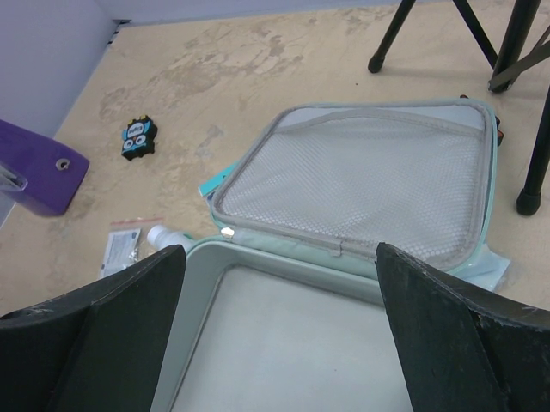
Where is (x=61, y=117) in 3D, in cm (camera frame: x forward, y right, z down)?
(69.2, -45.7, -19.5)

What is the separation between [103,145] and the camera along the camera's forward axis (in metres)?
0.574

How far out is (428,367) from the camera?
3.80 inches

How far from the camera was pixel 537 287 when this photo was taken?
0.297m

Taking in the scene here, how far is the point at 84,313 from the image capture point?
75mm

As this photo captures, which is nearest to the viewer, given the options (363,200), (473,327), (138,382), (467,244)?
(473,327)

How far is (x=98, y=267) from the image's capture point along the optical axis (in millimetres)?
467

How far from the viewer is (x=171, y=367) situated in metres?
0.341

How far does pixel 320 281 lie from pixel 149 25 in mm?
655

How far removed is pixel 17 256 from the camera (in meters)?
0.530

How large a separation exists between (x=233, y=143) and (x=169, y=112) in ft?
0.498

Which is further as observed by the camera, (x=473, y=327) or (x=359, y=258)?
(x=359, y=258)

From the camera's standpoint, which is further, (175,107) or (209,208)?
(175,107)

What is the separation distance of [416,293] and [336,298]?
24.4 cm

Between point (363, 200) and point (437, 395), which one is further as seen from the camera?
point (363, 200)

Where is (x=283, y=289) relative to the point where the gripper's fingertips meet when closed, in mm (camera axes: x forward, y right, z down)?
(213, 3, 66)

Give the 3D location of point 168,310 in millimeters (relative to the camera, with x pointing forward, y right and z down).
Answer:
(127, -43, 38)

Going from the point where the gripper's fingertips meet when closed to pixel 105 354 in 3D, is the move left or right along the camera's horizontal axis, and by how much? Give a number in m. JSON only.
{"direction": "left", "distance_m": 0.043}

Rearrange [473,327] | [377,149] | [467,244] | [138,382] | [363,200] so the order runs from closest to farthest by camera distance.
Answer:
[473,327] < [138,382] < [467,244] < [363,200] < [377,149]

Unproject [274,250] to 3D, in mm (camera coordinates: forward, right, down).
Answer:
(306, -7, 35)

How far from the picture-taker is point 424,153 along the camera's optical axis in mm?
325

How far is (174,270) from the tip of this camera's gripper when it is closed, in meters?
0.045

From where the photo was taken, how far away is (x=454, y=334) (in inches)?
3.24

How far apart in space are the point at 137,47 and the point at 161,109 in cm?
20.7

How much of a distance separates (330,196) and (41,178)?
442 millimetres

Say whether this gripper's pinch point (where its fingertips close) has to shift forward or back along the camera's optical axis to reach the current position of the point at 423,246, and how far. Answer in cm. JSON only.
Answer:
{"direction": "forward", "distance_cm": 10.8}

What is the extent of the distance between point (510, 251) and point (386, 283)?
0.251m
